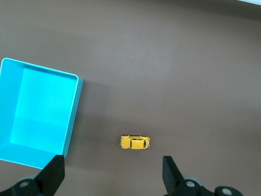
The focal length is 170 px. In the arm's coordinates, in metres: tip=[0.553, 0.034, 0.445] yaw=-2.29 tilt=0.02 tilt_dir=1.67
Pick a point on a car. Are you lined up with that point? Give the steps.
Car: pixel (134, 141)
Spot straight below the gripper: (123, 101)
Offset right in the picture ≈ 0.036 m
Offset up in the picture ≈ -0.137 m
Picture right, in the arm's axes = (cos(yaw), sin(yaw)) = (cos(-2.29), sin(-2.29)) = (-0.659, -0.752)
Picture up, in the arm's axes = (-sin(yaw), cos(yaw)) = (0.752, -0.659)
Move = offset right * picture right + offset up * picture up = 0.036 * (-0.659, -0.752) + (-0.137) * (0.752, -0.659) = (-0.127, 0.063) m
Goal = tip + move = (0.553, 0.034) + (-0.127, 0.063) = (0.426, 0.097) m
Length of the move = sqrt((-0.127)^2 + 0.063^2) = 0.142 m
Lined up (within 0.02 m)? 0.142 >= 0.02, so no
